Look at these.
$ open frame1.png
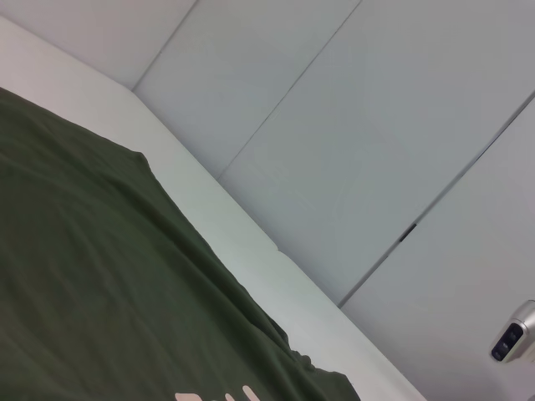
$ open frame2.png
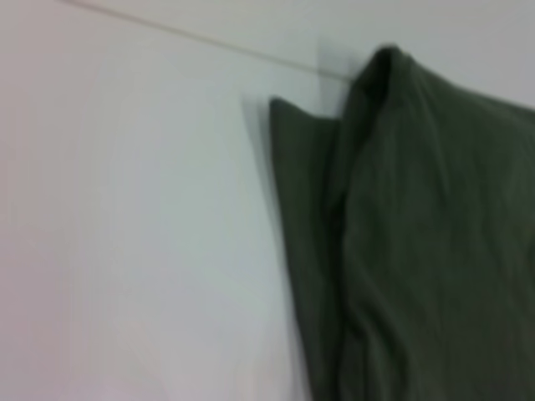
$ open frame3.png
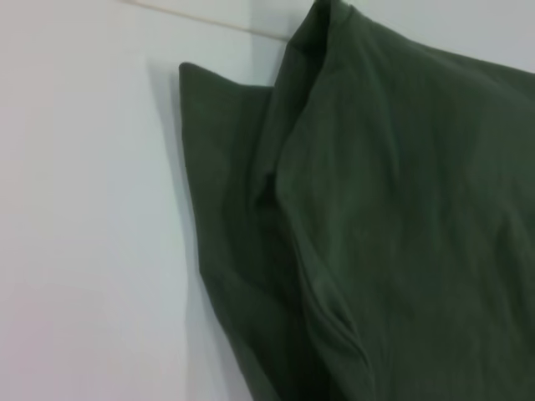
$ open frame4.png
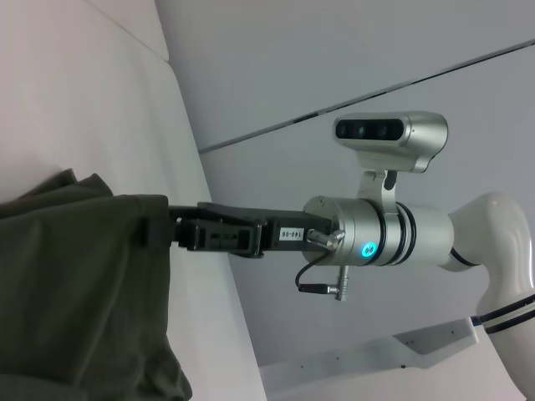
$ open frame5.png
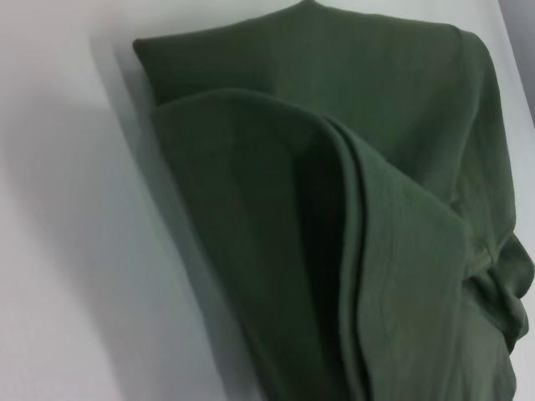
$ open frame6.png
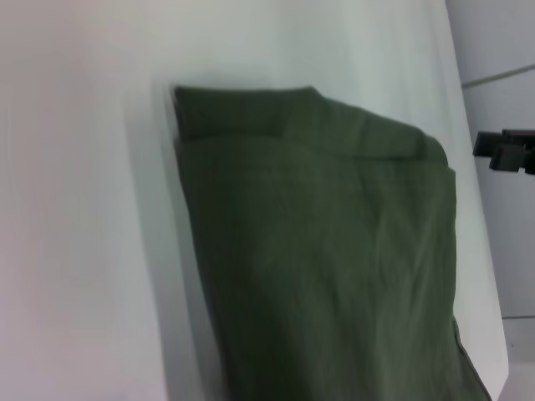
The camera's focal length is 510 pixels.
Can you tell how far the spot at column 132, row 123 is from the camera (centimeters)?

24.7 centimetres

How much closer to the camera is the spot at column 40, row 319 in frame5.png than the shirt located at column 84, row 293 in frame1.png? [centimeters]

24.5 centimetres

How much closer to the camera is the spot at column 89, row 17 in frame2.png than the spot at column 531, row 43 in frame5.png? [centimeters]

33.3 centimetres

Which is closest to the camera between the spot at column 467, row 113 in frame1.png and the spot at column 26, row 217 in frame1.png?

the spot at column 26, row 217 in frame1.png

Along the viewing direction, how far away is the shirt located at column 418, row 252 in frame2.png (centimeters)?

28.5 centimetres

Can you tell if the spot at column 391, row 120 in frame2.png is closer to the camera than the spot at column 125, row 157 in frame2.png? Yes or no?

no

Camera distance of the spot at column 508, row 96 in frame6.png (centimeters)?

78.0 centimetres

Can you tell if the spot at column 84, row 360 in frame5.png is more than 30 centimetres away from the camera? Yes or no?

no

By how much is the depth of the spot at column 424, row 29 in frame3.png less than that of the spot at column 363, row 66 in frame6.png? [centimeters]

8.7 centimetres

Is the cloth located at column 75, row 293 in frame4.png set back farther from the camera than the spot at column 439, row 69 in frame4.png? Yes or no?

no

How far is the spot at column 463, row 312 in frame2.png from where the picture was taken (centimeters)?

28.2 centimetres

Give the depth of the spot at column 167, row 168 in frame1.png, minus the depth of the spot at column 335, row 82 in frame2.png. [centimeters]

52.3 centimetres

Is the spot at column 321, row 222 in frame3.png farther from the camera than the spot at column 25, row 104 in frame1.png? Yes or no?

no

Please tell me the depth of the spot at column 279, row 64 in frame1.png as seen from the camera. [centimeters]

105.0 centimetres

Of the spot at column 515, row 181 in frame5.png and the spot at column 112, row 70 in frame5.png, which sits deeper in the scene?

the spot at column 515, row 181 in frame5.png

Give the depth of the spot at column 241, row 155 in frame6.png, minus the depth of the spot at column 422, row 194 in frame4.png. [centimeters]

-52.3 centimetres

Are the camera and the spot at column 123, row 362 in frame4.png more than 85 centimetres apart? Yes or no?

no

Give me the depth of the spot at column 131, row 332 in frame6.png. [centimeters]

23.0 centimetres

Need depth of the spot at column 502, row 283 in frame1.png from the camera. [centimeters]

80.2 centimetres

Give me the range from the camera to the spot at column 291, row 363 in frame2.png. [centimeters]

24.1 centimetres

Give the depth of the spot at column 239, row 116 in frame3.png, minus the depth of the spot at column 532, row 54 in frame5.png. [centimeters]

-36.8 centimetres

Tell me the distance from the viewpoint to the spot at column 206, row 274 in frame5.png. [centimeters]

18.0 centimetres

